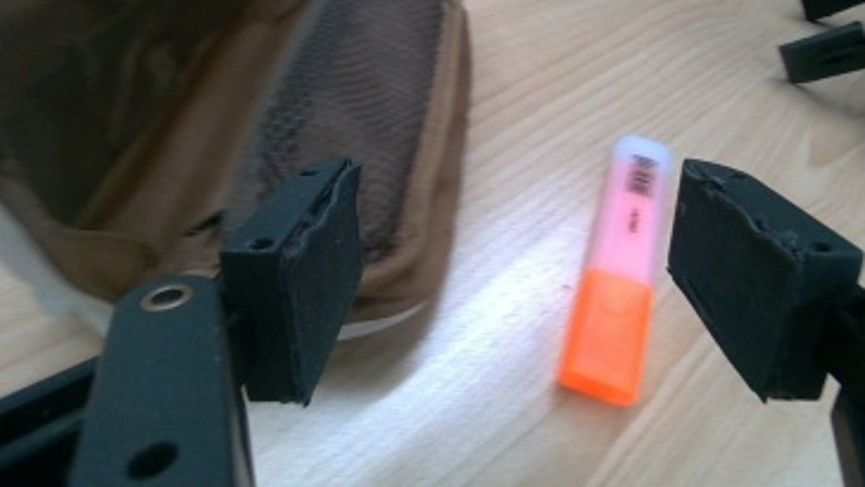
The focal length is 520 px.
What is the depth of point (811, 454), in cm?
16.3
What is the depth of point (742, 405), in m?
0.172
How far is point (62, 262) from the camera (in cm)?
13.2
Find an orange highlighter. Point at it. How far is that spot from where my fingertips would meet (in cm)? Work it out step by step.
Where the fingertips would meet: pixel (507, 179), depth ≈ 10.8 cm
Orange highlighter: pixel (611, 314), depth ≈ 17.1 cm
Forward = object depth - fingertip depth = 17.1 - 10.8 = 6.3 cm
Right of the fingertips ≈ 3.7 cm
Down from the fingertips ≈ 4.2 cm
Distance = √(forward² + right² + down²) = √(6.3² + 3.7² + 4.2²) = 8.4 cm
